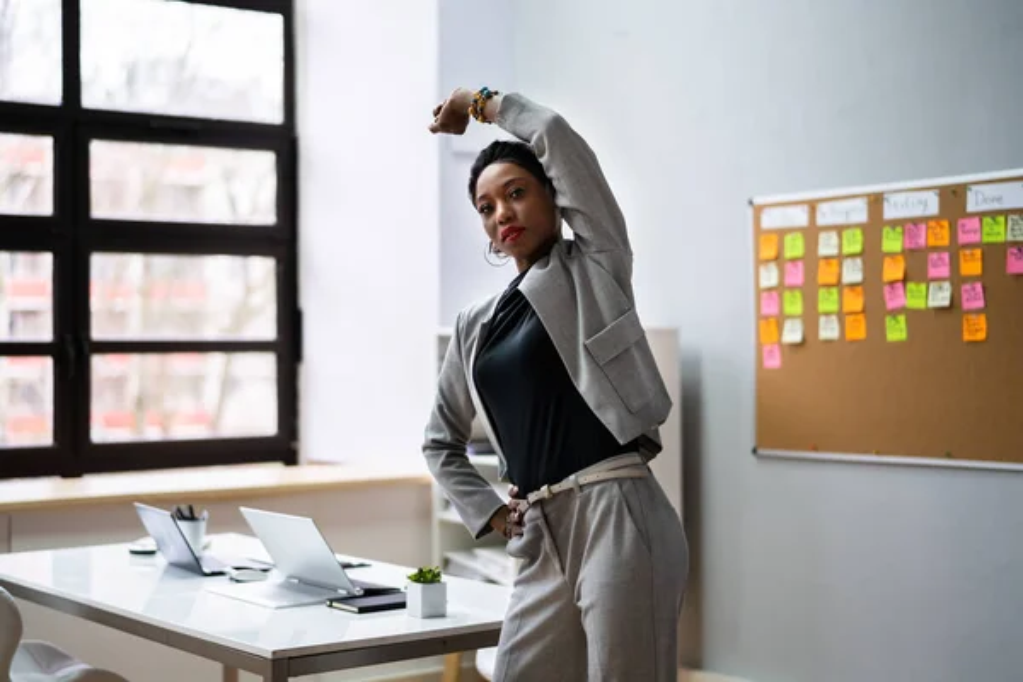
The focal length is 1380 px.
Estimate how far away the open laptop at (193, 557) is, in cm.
322.7
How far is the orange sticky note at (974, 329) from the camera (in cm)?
352.5
